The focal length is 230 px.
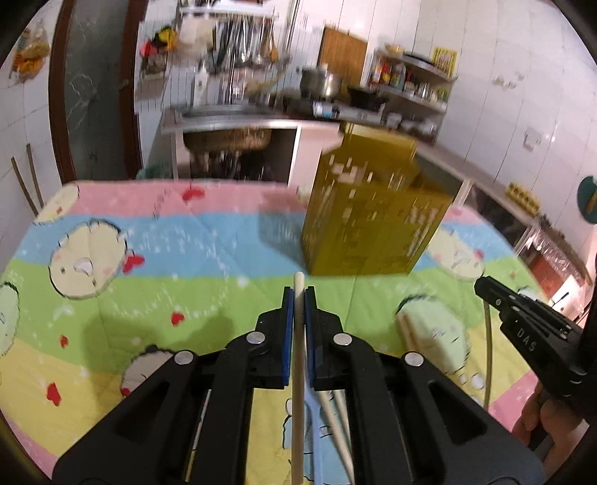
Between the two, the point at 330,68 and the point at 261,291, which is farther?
the point at 330,68

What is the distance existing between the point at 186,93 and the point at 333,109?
0.87m

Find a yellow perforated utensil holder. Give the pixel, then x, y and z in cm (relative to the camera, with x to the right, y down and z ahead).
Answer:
(377,209), at (7.8, -2.8, 21.8)

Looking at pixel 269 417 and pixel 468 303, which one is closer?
pixel 269 417

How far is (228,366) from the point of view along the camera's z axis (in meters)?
0.06

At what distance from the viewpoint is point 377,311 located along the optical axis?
0.24 m

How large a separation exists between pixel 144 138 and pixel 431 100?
7.072 ft

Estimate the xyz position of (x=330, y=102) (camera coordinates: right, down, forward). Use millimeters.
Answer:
(188, -780, 1166)

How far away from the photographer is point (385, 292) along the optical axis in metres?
0.27

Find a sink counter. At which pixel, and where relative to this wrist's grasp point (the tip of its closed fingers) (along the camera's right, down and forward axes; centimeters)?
(242, 119), offset (-23.5, -53.3, 73.6)

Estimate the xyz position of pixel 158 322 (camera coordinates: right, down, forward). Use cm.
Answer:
(-13.6, 8.3, 18.3)

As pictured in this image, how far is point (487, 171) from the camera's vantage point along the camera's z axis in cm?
135.9

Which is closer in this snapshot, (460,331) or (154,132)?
(460,331)

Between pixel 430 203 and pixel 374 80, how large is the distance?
1913 millimetres

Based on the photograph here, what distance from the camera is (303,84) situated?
1125mm

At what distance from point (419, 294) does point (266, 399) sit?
229mm

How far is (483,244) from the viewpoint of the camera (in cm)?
38.9

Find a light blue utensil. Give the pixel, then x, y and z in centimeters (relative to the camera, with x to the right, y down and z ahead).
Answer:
(317, 429), at (1.5, 15.6, 13.9)

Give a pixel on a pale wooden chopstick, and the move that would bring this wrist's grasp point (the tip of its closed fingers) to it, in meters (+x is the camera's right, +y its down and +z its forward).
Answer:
(298, 373), offset (0.000, 0.031, -0.032)

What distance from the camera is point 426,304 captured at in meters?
0.26

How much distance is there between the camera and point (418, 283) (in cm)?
28.8

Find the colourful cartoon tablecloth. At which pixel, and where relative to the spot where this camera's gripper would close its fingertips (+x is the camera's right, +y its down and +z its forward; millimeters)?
[149,291], offset (-160, 23, 75)
